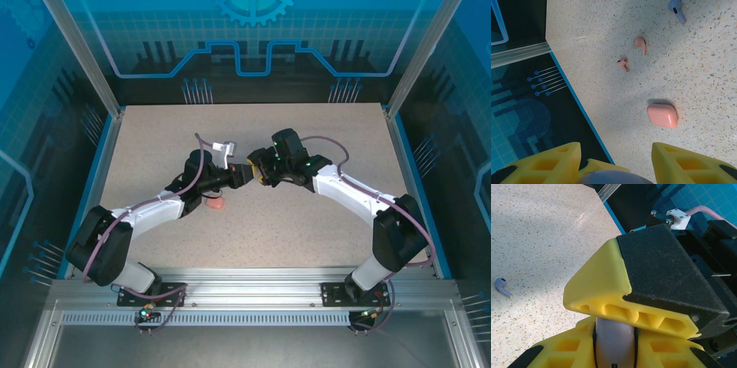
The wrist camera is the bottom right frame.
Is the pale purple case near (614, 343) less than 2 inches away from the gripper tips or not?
Yes
